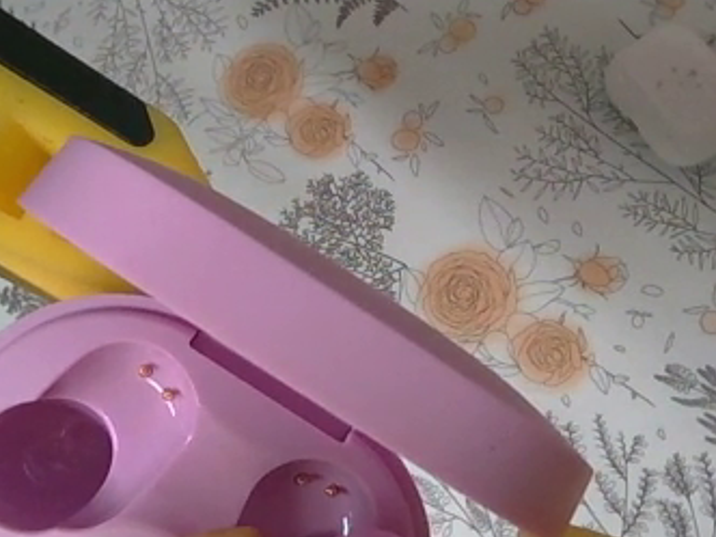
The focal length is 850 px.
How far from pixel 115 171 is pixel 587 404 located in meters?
0.293

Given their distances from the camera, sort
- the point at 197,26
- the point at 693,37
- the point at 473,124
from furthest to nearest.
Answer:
the point at 197,26
the point at 473,124
the point at 693,37

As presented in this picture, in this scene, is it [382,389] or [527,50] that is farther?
[527,50]

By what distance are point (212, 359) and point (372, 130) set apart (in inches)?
11.88

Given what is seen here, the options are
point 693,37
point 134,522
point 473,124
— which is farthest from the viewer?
point 473,124

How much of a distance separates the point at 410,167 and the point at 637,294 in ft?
0.369

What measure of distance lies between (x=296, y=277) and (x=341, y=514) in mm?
45

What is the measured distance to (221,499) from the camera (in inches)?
3.74

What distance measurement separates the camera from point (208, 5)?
0.428 m

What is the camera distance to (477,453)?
0.066 metres

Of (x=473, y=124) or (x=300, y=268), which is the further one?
(x=473, y=124)

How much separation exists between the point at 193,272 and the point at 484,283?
29.9cm

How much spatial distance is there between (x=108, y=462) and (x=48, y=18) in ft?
1.337

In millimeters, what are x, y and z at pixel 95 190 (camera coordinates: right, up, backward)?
(-21, 6, -68)

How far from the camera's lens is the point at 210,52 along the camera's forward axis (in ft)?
1.375

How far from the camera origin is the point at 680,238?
0.342 metres

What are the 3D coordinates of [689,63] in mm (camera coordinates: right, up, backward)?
(136, 84, -339)

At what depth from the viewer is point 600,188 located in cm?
35.6

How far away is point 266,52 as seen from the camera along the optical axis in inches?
16.22

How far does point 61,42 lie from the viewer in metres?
0.442

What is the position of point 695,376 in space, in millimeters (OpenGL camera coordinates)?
(132, -42, -326)

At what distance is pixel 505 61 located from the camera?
1.255 feet

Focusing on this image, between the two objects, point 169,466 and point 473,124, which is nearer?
point 169,466
